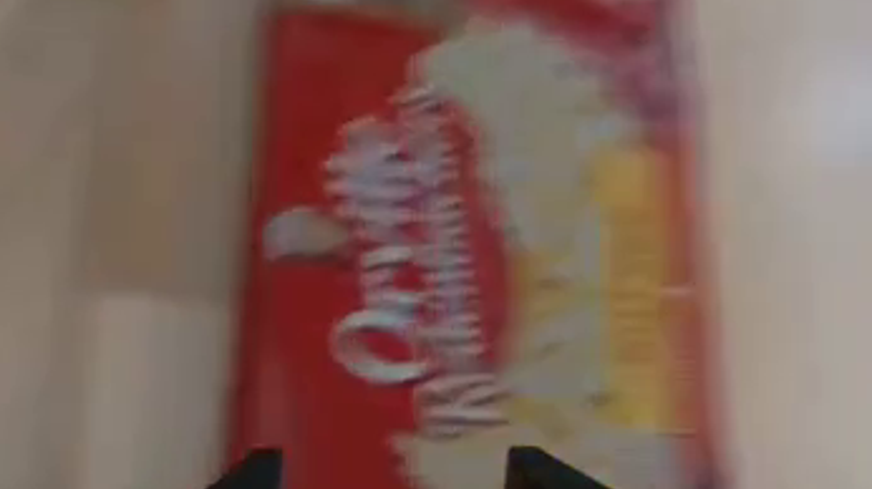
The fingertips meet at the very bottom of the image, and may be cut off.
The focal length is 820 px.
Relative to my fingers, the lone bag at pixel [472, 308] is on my right.
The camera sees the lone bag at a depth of 0.158 m.
